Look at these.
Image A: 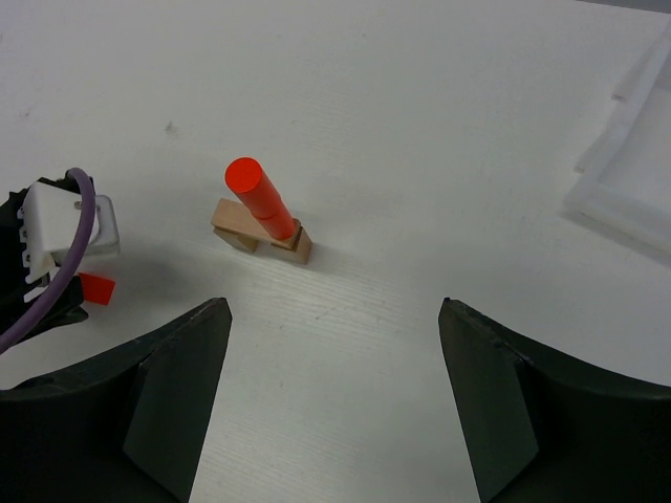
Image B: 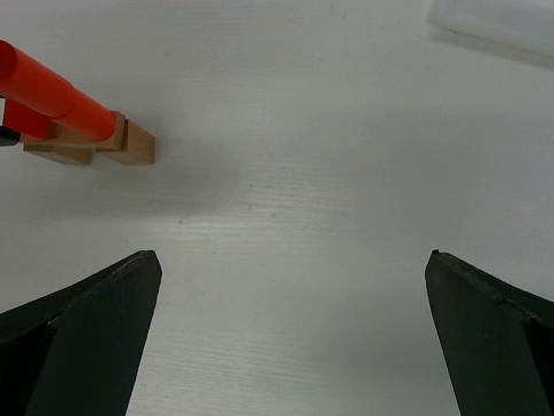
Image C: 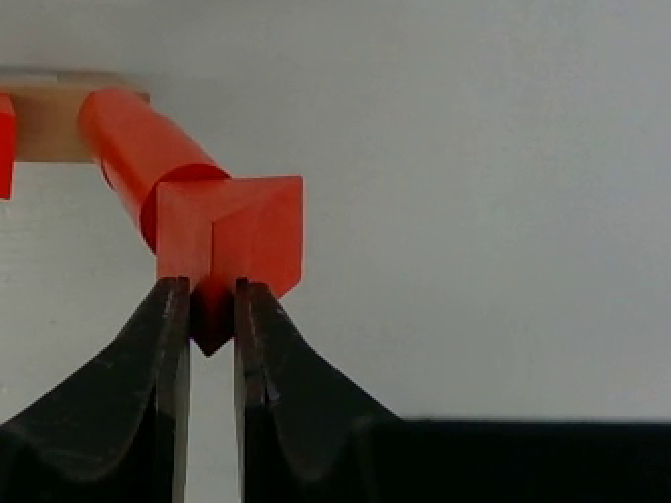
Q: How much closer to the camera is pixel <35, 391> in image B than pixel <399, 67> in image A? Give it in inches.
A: 14.3 inches
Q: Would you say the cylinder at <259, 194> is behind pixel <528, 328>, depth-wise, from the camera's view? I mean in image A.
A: no
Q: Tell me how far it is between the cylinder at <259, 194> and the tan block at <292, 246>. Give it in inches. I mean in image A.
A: 3.8 inches
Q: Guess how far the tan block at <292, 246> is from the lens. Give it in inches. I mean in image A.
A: 13.9 inches
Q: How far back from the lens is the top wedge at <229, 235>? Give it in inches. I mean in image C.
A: 6.1 inches
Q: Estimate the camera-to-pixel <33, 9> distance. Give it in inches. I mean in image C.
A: 11.2 inches
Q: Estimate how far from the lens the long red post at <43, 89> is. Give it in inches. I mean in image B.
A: 9.3 inches
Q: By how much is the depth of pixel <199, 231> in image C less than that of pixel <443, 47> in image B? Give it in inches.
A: 7.6 inches
